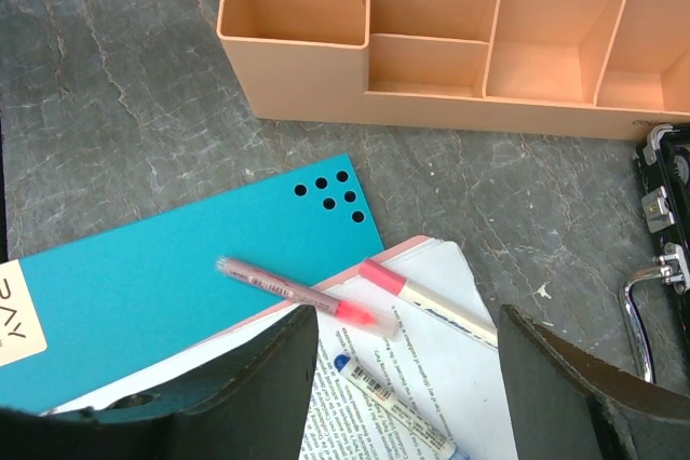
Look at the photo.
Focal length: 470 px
If a tool sits on the right side of the teal folder at (163, 271) in the camera's view and pushes it sideways, will the teal folder at (163, 271) move away from the gripper?
yes
To place a cup beside the teal folder at (163, 271) on the side away from the blue-capped pen at (410, 415), should it go right or left of the teal folder at (163, 271) in the image?
left
In standard image coordinates, where y grows downward, which of the teal folder at (163, 271) or the blue-capped pen at (410, 415) has the smaller y value?
the teal folder
Plotting raw top-origin pixel (x, y) centers on a standard y-up chart, which point sits nearer the chart's bottom, the teal folder at (163, 271) or the blue-capped pen at (410, 415)?
the teal folder
